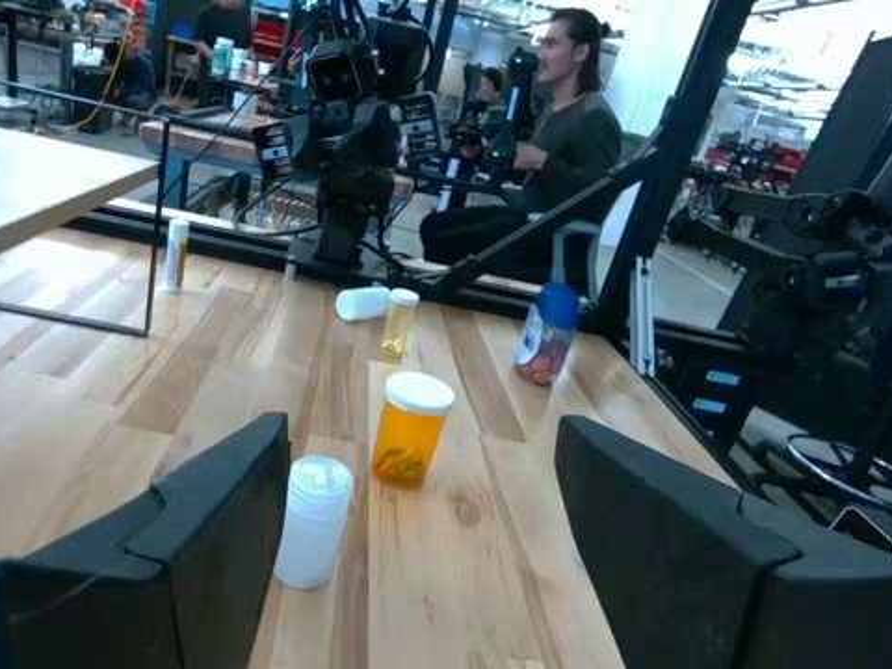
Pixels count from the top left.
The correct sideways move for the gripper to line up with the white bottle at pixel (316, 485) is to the left.
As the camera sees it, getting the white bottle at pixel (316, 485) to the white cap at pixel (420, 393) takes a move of 5.6 centimeters to the right, 3.6 centimeters up and 9.6 centimeters forward.
